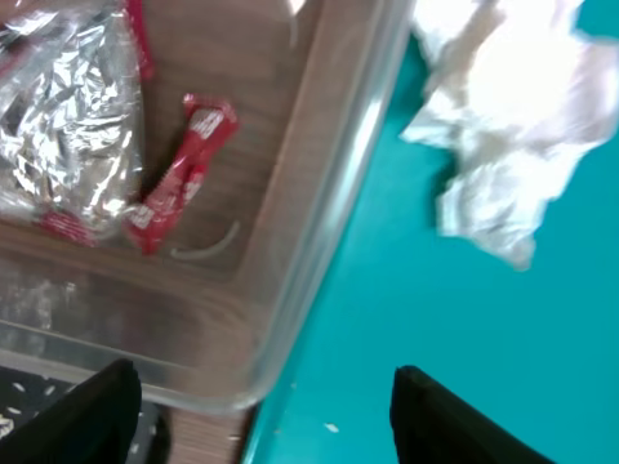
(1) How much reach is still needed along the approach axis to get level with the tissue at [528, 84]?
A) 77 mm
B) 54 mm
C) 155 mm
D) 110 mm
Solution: D)
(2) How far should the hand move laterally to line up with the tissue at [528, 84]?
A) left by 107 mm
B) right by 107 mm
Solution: B)
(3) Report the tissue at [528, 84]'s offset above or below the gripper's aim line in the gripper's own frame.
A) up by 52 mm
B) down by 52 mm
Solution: A)
